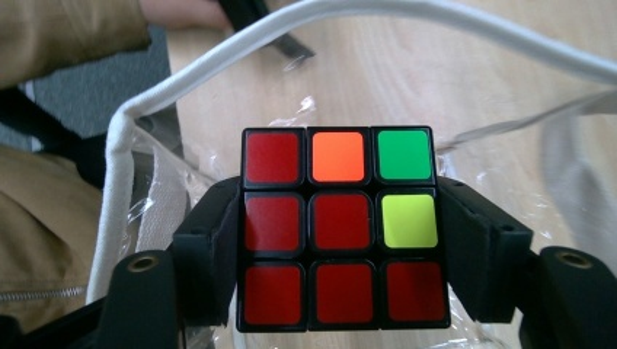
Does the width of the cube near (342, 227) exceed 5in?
No.
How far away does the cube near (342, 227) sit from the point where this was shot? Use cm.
8.8cm.
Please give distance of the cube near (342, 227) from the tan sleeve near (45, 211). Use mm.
334mm.
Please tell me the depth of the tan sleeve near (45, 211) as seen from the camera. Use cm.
29.8cm.
